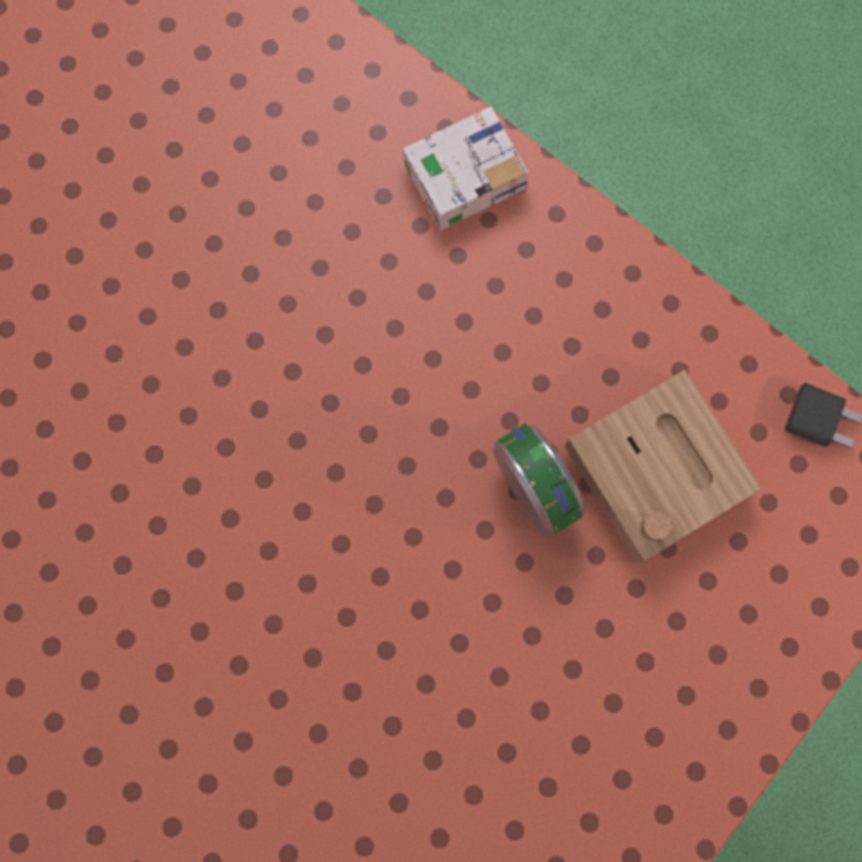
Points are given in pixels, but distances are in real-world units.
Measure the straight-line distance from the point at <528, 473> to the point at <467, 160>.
27.1 cm.
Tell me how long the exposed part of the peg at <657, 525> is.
2.0 cm.
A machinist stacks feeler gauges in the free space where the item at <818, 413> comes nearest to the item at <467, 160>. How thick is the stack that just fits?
28.1 cm.
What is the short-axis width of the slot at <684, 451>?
1.8 cm.
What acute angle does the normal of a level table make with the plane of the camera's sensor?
80°.
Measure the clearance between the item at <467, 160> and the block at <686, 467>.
20.4 cm.
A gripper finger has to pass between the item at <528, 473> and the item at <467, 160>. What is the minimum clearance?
18.4 cm.
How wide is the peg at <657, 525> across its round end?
2.0 cm.
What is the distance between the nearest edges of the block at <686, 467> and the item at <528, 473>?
2.0 cm.
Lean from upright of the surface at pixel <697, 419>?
90°.
